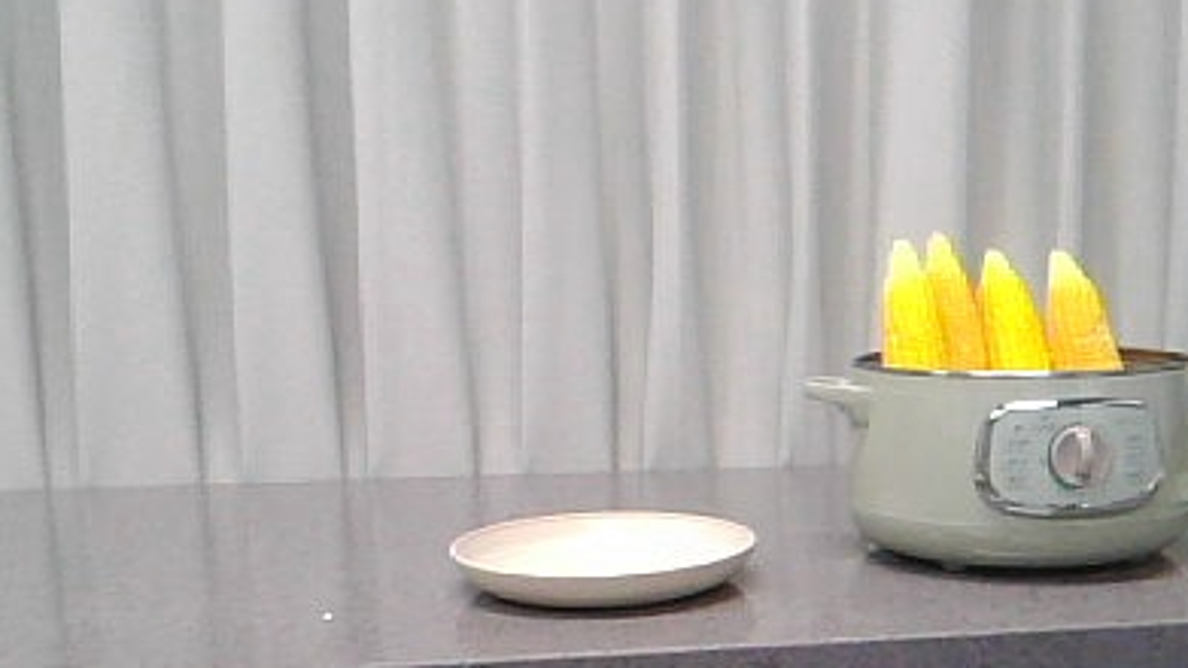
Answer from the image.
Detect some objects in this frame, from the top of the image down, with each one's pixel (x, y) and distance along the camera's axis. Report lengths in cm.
1. yellow corn cob: [955, 302], 109.7 cm
2. yellow corn cob: [1016, 335], 110.9 cm
3. yellow corn cob: [913, 335], 106.5 cm
4. yellow corn cob: [1080, 338], 108.7 cm
5. beige shallow plate: [618, 557], 101.9 cm

